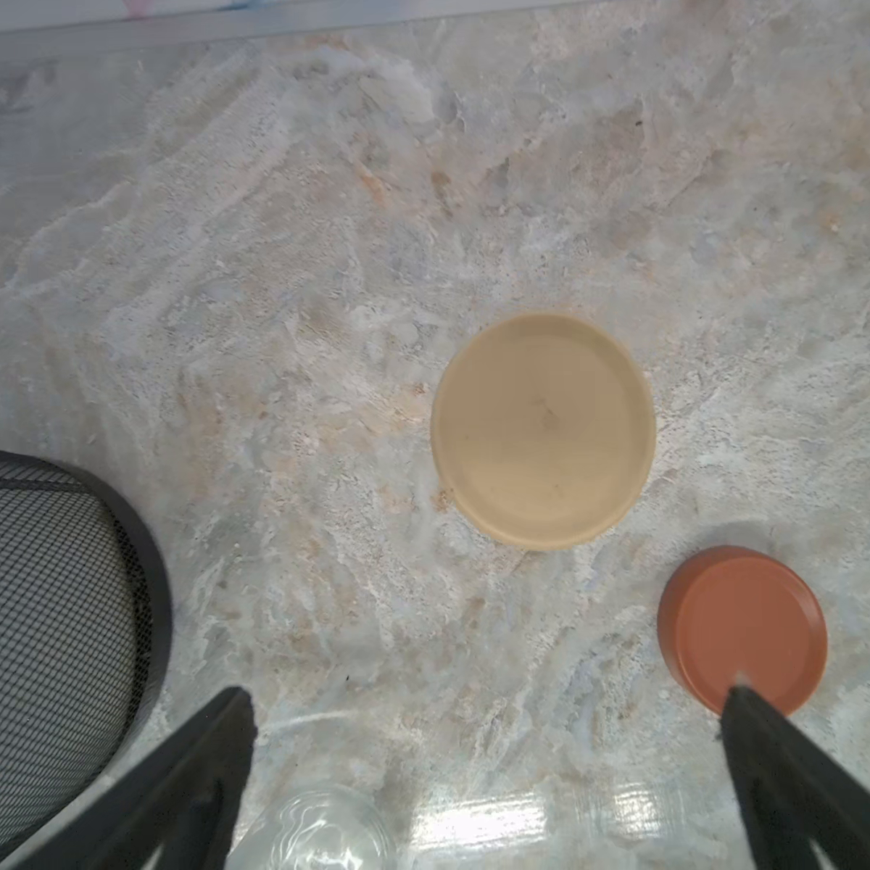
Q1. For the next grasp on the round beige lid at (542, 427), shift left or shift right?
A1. Right for the round beige lid at (542, 427).

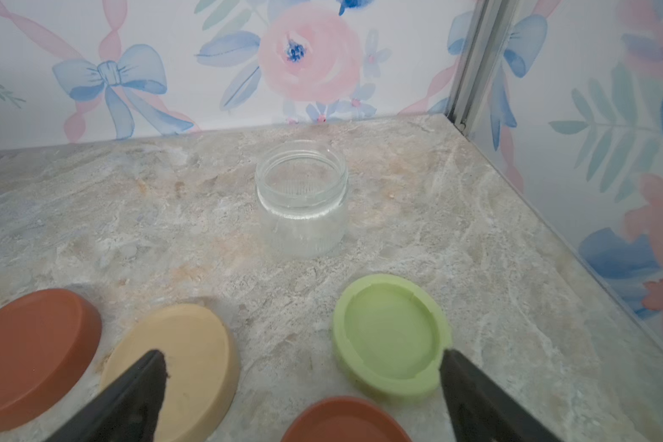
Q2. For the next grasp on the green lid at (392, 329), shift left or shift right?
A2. Right for the green lid at (392, 329).

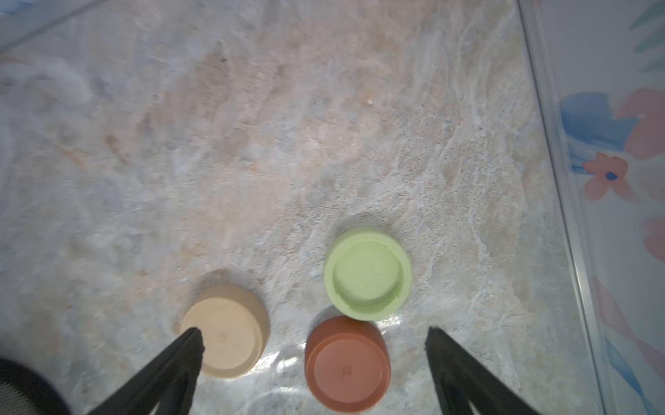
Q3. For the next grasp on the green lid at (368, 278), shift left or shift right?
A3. Right for the green lid at (368, 278).

